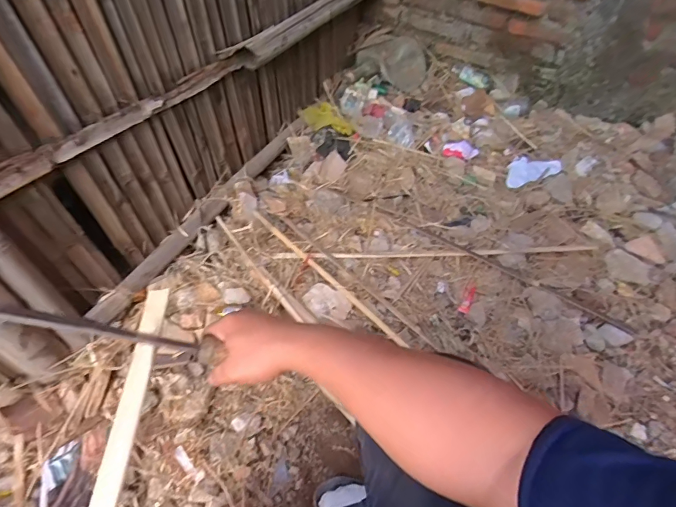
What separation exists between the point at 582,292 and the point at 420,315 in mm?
387

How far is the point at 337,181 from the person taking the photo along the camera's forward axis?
1.20 metres

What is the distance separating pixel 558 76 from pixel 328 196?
98.2 centimetres

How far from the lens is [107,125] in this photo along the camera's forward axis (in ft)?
2.48

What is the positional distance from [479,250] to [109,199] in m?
0.83

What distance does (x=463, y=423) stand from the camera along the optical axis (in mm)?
346

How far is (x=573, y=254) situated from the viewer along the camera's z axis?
1020 millimetres

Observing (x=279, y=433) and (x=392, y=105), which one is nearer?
(x=279, y=433)

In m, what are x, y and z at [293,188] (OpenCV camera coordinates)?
(-0.126, -0.187, 1.187)

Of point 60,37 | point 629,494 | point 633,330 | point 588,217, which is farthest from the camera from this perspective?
point 588,217

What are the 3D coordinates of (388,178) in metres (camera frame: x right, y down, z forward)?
(0.146, -0.220, 1.211)

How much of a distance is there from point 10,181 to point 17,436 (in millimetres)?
417

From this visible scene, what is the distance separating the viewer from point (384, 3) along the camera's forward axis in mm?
1594

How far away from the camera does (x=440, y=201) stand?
3.865ft

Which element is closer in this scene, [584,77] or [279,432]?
[279,432]

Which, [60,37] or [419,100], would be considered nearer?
[60,37]

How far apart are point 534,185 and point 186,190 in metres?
0.95

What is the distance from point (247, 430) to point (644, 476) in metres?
0.66

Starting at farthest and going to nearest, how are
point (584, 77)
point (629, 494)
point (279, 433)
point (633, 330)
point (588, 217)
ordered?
point (584, 77) > point (588, 217) > point (633, 330) > point (279, 433) > point (629, 494)

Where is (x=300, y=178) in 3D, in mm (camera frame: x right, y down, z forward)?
(-109, -216, 1203)

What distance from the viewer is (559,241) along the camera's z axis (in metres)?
1.05

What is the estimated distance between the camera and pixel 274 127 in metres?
1.27

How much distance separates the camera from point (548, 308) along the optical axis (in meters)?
0.94
